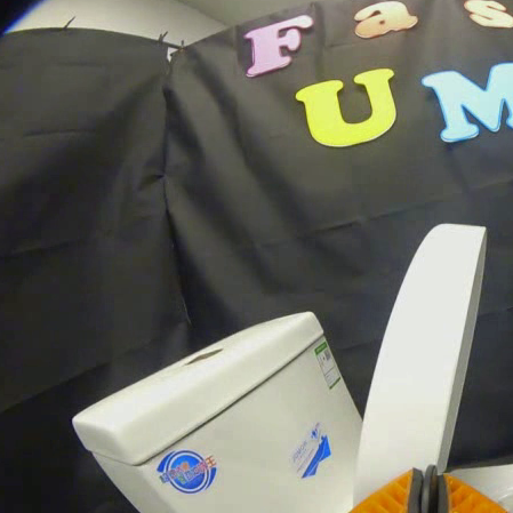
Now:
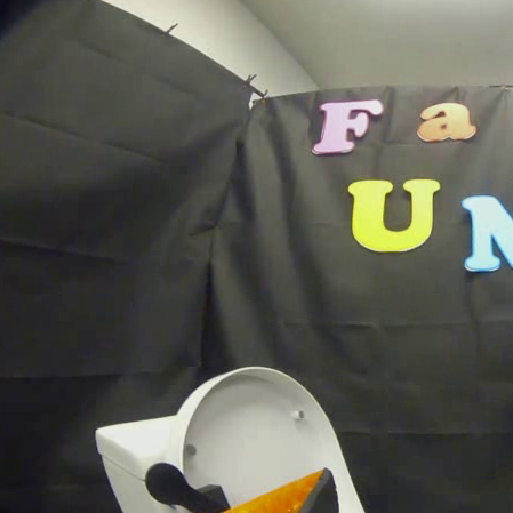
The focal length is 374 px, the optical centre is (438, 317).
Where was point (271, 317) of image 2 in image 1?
[248, 244]
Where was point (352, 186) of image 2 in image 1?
[299, 94]
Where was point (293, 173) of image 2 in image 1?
[231, 99]
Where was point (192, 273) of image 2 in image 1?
[152, 227]
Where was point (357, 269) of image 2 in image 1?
[325, 169]
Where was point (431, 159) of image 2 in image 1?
[377, 52]
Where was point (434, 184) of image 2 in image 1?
[387, 72]
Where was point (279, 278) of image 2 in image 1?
[244, 201]
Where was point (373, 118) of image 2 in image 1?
[304, 31]
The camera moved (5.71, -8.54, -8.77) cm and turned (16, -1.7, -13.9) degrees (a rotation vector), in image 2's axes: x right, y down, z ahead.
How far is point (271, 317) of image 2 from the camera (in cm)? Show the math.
Same point in image 1: (248, 244)
Lens distortion: too large to triangulate
Depth ≈ 110.2 cm
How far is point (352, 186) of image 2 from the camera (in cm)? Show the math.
Same point in image 1: (299, 94)
Lens distortion: too large to triangulate
Depth ≈ 119.1 cm
